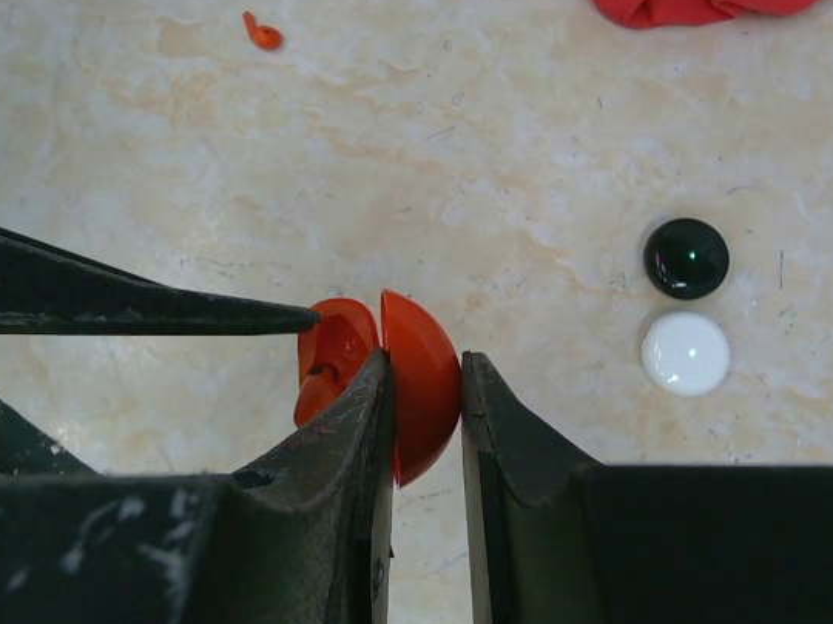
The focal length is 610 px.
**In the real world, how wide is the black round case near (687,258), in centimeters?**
4.8 cm

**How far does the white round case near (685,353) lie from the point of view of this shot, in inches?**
13.5 in

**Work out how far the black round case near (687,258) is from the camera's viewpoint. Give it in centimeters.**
34.9 cm

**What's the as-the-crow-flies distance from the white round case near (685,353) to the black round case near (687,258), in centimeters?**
5.5 cm

